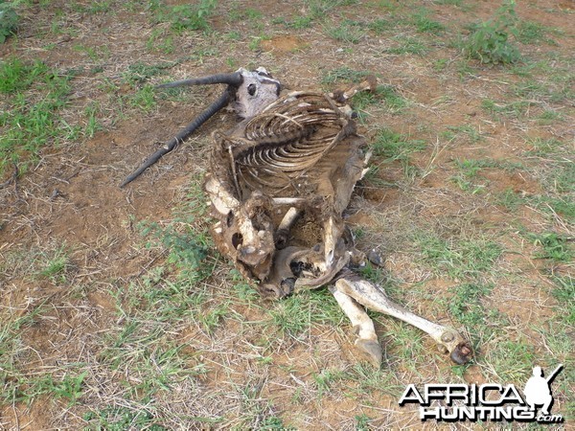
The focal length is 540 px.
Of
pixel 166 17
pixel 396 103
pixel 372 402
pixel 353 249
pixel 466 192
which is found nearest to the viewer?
pixel 372 402

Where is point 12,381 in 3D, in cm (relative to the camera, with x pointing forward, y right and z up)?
(251, -127, -77)

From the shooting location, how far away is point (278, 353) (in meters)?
2.64

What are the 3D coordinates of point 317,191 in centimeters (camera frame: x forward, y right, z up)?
(330, 18, 15)

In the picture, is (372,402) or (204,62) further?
(204,62)

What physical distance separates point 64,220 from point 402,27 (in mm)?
4102

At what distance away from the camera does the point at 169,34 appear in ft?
17.9

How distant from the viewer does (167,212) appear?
3500mm

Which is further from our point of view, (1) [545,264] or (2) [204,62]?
(2) [204,62]

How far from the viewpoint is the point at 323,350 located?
265 centimetres

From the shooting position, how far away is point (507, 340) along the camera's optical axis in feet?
8.77

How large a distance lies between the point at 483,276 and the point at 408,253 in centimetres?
43

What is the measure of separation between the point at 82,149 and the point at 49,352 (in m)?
1.79

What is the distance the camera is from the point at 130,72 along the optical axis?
481cm

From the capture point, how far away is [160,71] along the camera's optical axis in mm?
4879

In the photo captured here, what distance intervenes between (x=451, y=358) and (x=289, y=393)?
771 millimetres

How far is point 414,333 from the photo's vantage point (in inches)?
106

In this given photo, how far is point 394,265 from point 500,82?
2.75 meters

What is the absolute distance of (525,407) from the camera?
2.39 metres

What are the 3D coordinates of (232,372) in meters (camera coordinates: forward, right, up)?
(2.56, -0.26, -0.74)

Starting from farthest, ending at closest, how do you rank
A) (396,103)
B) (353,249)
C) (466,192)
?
1. (396,103)
2. (466,192)
3. (353,249)

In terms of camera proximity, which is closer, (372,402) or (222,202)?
(372,402)

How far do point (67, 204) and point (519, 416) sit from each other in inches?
113
